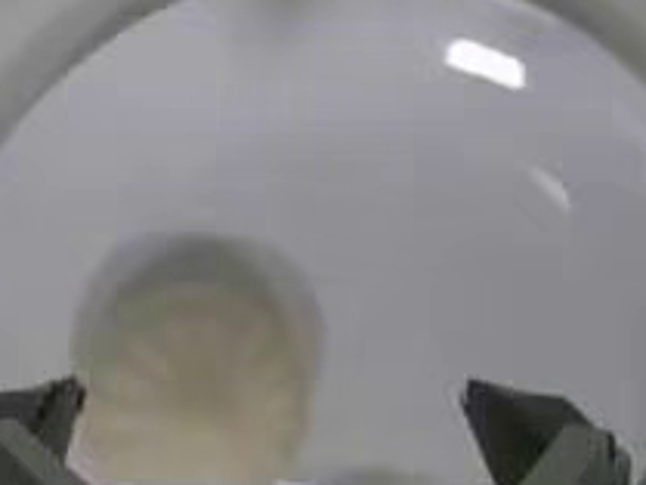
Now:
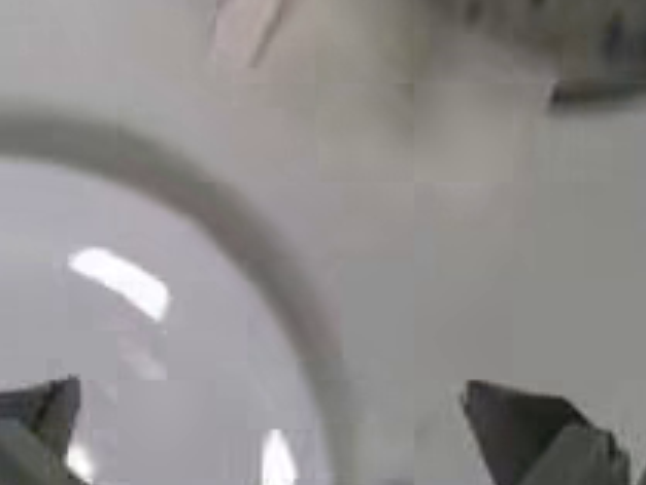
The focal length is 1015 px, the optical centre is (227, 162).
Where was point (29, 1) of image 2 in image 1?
out of view
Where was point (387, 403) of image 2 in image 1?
out of view
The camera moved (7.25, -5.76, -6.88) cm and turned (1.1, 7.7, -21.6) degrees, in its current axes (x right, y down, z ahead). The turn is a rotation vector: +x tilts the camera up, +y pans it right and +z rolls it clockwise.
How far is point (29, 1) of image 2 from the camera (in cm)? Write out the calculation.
Same point in image 1: out of view, so can't triangulate
Depth ≈ 45.0 cm
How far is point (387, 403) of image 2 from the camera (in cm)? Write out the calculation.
Same point in image 1: out of view, so can't triangulate
Depth ≈ 49.5 cm
